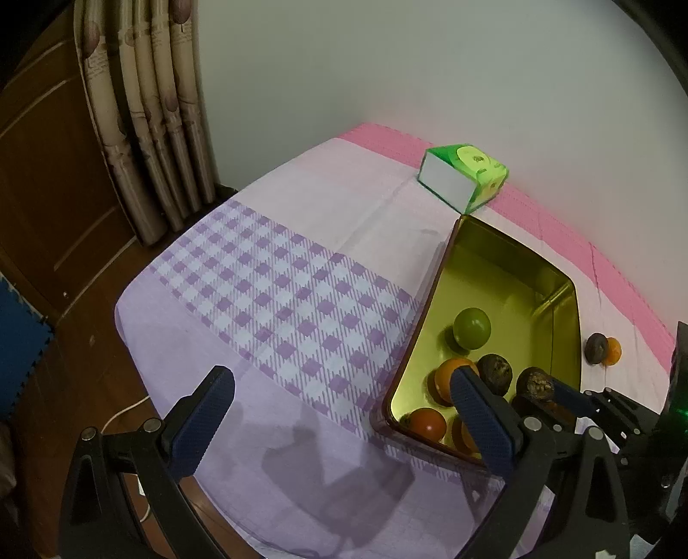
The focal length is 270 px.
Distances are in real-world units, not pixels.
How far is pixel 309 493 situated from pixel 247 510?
0.051 meters

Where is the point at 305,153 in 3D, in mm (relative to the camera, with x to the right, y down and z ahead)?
(-61, -226, 390)

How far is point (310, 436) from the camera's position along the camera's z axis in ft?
0.576

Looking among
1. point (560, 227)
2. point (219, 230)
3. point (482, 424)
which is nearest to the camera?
point (482, 424)

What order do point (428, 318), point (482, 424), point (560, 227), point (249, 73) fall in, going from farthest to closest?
point (249, 73)
point (560, 227)
point (428, 318)
point (482, 424)

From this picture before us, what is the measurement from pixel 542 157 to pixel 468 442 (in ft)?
1.681

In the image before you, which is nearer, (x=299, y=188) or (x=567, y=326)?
(x=567, y=326)

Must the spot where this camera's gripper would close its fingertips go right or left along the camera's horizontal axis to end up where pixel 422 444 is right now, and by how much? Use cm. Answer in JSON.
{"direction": "right", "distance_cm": 5.2}

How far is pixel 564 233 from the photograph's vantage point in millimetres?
377

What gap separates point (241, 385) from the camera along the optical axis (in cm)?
19.0

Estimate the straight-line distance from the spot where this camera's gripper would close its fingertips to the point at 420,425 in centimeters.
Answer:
8.6

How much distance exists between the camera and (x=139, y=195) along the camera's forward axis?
0.696 m

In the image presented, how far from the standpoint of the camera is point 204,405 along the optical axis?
0.255 feet

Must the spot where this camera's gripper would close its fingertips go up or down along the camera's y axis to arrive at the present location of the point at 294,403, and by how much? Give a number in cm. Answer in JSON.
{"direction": "down", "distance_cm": 5.0}

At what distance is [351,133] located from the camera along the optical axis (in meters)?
0.456

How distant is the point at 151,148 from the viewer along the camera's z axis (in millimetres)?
620

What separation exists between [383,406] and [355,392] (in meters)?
0.047

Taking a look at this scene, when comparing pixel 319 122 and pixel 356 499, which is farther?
pixel 319 122

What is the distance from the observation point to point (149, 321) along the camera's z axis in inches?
8.18

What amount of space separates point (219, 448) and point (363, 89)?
25.76 inches

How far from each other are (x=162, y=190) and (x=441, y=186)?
3.059 feet

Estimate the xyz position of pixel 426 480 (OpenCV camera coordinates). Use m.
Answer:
(0.065, 0.147, 0.161)

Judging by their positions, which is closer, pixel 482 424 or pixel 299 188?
pixel 482 424

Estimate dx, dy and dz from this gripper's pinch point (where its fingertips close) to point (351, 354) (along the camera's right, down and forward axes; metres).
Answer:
(0.007, 0.017, 0.083)

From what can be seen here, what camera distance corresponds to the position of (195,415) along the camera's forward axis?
0.235 feet

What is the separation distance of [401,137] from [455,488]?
0.577m

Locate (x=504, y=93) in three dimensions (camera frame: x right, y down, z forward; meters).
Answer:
(0.296, -0.364, 0.314)
